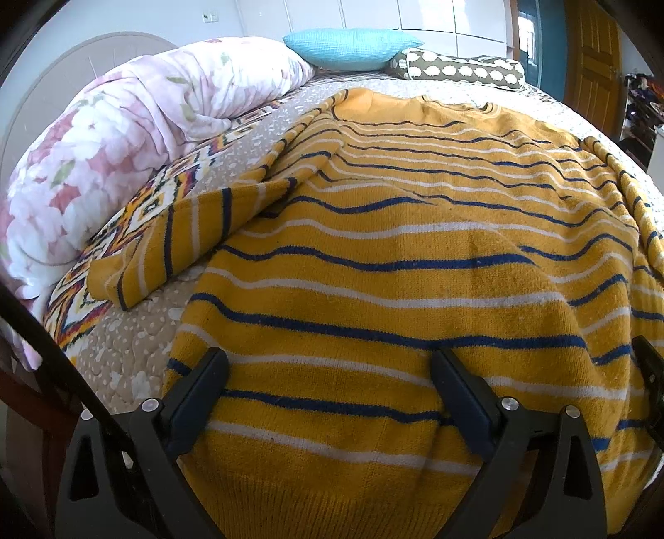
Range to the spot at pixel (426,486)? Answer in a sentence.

The depth of the spot at pixel (426,486) is 66 millimetres.

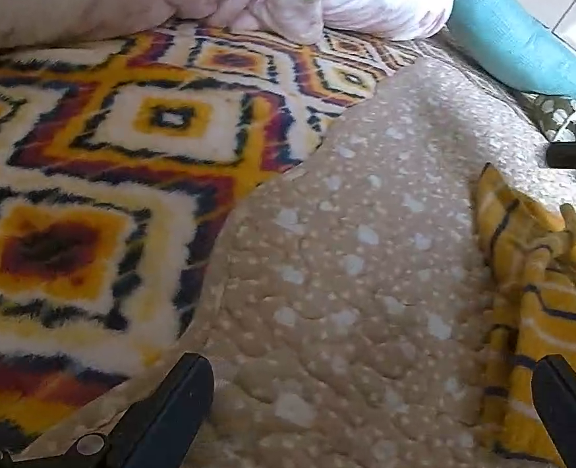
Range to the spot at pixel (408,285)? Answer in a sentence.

The depth of the spot at pixel (408,285) is 209 millimetres.

